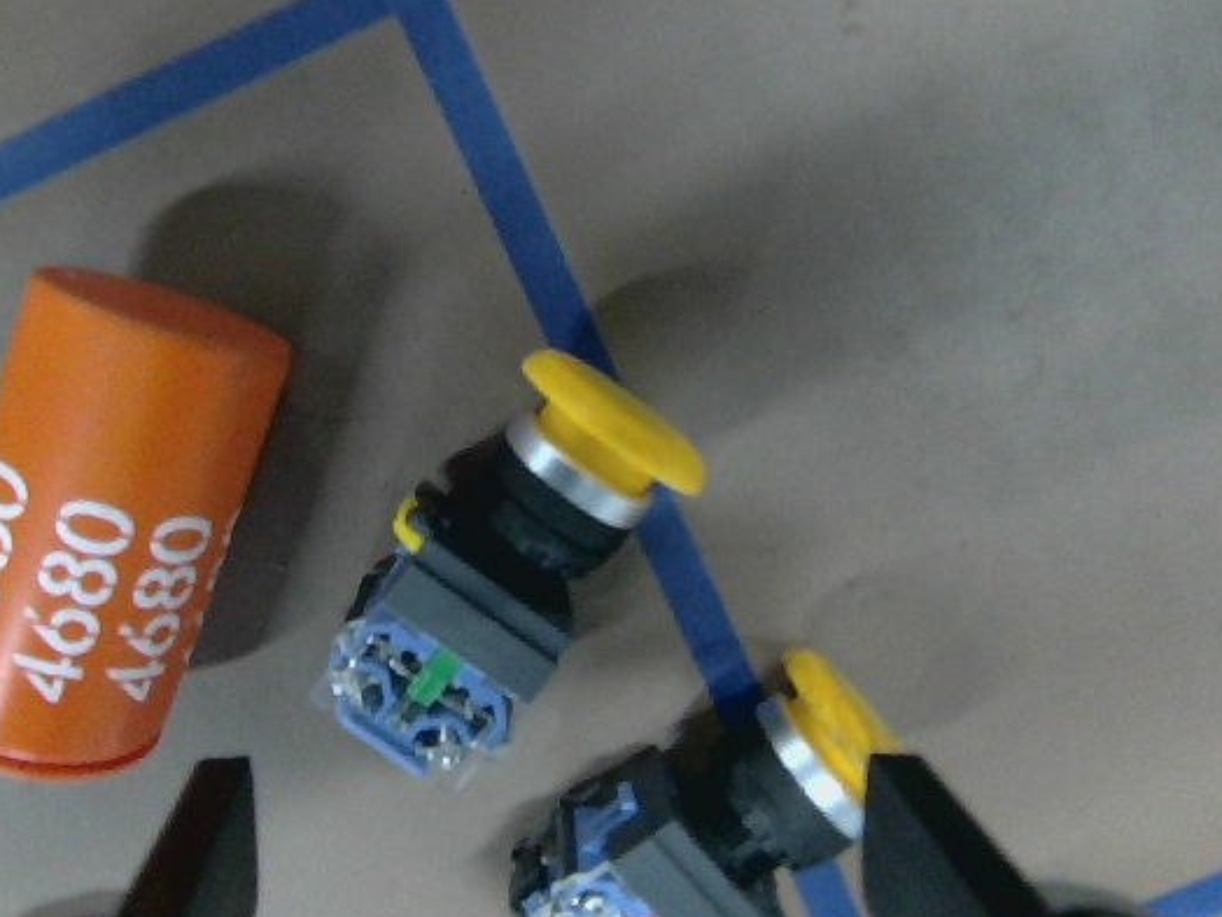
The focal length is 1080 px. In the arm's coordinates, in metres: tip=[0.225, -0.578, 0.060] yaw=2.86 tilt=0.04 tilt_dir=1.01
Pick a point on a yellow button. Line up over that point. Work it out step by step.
Yellow button: pixel (514, 563)
Where the gripper would land: (557, 695)
Gap right in the image ≈ -0.008 m
Gap up in the image ≈ 0.024 m
Image right, in the arm's axes = (cos(yaw), sin(yaw)) = (cos(2.86), sin(2.86)) = (-0.961, 0.278)
Image up, in the arm's axes = (-sin(yaw), cos(yaw)) = (-0.278, -0.961)
Move = gap right · image right + gap up · image up = -0.008 · (-0.961, 0.278) + 0.024 · (-0.278, -0.961) = (0.001, -0.025) m
Target = tip + move = (0.225, -0.578) + (0.001, -0.025) = (0.226, -0.603) m
Length of the move = √(0.001² + (-0.025)²) = 0.025 m
Already lined up (within 0.02 m)? 0.025 ≥ 0.02, so no
